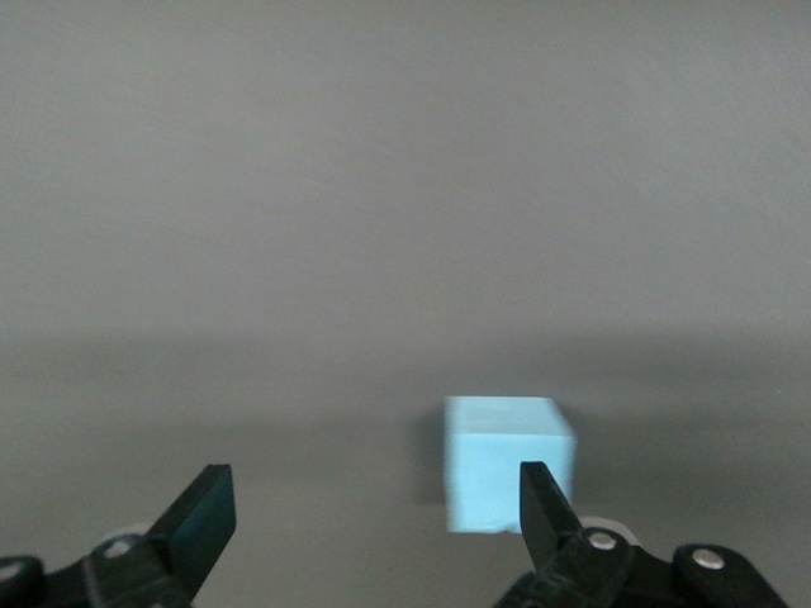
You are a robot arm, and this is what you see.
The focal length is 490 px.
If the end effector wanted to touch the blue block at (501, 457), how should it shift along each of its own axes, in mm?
59 mm to the right; 25 mm down; 96 mm forward.
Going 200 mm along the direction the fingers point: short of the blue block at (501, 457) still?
No.
